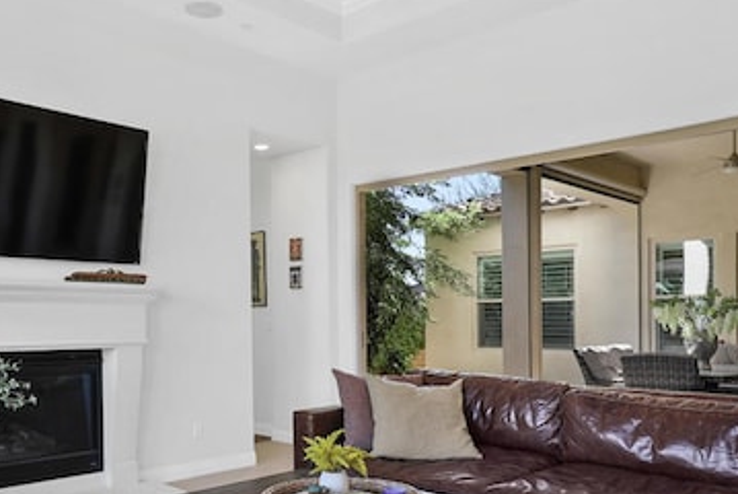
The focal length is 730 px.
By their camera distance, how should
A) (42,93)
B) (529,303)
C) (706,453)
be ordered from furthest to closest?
1. (529,303)
2. (42,93)
3. (706,453)

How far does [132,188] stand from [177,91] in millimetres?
856

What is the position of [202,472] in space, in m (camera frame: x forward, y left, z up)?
(5.09, 1.21, -1.64)

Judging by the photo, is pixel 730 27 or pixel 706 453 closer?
pixel 706 453

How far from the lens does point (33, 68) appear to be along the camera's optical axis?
4.39 metres

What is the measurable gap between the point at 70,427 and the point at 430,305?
4.25m

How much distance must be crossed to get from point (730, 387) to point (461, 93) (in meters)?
2.78

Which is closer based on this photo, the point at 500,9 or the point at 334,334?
the point at 500,9

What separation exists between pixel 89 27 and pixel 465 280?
4.62 m

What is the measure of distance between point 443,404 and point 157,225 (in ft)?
8.06

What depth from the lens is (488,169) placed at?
5.62 metres

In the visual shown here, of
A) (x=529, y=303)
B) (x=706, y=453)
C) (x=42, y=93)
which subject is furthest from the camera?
(x=529, y=303)

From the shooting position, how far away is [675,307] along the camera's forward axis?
6673 mm

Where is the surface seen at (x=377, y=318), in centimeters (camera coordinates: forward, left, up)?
(671, -6, -66)

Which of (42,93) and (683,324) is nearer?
(42,93)

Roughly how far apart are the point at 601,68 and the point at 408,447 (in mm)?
2881

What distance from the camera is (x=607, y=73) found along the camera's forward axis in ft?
16.5

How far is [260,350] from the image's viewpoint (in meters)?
6.66

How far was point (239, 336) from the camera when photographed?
217 inches

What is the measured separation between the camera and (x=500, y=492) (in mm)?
3046

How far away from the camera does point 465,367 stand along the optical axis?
8.87 metres

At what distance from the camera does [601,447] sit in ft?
11.4

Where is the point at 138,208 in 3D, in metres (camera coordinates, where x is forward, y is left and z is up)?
(4.86, 1.57, 0.26)
